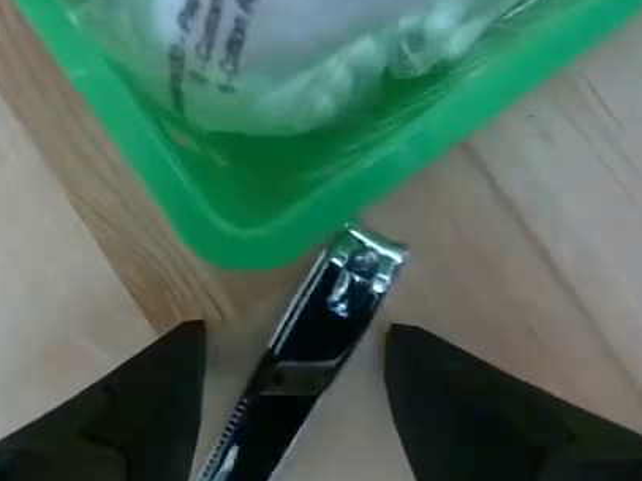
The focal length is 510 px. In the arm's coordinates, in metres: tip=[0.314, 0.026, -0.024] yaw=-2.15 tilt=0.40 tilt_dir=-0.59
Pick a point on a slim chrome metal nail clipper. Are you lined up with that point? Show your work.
Slim chrome metal nail clipper: at (293, 367)
Going straight down, the gripper lands at: (297, 339)
Gap right in the picture ~ -0.001 m
Gap up in the picture ~ -0.004 m
Picture right, in the arm's axes = (cos(yaw), sin(yaw)) = (cos(-2.15), sin(-2.15)) = (-0.547, -0.837)
Picture up, in the arm's axes = (-sin(yaw), cos(yaw)) = (0.837, -0.547)
Move = gap right * picture right + gap up * picture up = -0.001 * (-0.547, -0.837) + (-0.004) * (0.837, -0.547) = (-0.003, 0.003) m
New position = tip + move = (0.314, 0.026) + (-0.003, 0.003) = (0.311, 0.029) m
Length of the move = sqrt((-0.003)**2 + 0.003**2) = 0.004 m
Lined up (within 0.02 m)? 0.004 < 0.02, so yes
